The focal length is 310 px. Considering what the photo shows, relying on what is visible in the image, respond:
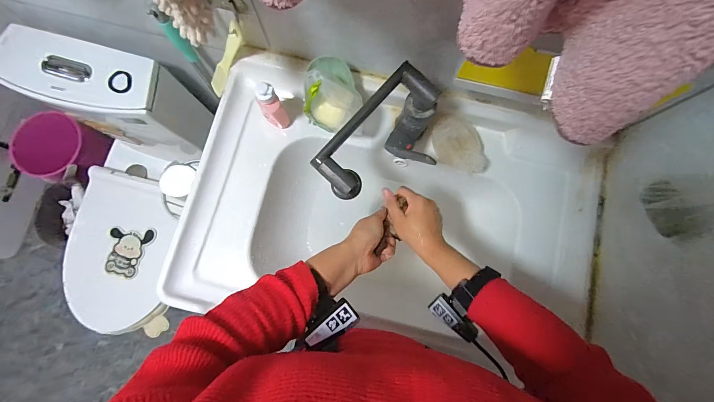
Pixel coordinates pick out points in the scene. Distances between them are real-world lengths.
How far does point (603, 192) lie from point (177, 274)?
76.4 centimetres

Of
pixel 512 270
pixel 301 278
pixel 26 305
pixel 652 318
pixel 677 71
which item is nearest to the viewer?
pixel 677 71

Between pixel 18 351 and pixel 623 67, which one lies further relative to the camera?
pixel 18 351

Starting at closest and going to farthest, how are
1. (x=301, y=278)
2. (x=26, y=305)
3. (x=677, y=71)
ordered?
(x=677, y=71)
(x=301, y=278)
(x=26, y=305)

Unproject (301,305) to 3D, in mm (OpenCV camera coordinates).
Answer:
(-65, 121, 361)

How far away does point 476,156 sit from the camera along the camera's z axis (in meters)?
0.547

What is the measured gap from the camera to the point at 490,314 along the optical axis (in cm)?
37.2

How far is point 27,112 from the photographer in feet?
4.194

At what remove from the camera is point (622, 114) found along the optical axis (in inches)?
7.99

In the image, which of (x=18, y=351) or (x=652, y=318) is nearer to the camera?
(x=652, y=318)

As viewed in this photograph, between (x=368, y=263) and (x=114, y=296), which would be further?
(x=114, y=296)

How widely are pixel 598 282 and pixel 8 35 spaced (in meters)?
1.198

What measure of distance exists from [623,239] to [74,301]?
1.348 meters

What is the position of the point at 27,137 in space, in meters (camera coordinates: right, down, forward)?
(-1.273, -0.244, 1.193)

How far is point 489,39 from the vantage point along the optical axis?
0.640 ft

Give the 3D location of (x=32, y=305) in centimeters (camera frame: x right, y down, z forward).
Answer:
(-142.3, 45.9, 135.5)

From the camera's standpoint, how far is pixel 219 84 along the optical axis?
0.628 meters

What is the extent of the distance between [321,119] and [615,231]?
0.531 meters

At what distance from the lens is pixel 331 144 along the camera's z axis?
0.435 meters

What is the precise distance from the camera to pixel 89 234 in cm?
94.3

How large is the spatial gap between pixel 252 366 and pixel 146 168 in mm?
999

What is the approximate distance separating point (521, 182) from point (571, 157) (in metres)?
0.099

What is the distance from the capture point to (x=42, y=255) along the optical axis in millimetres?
1337
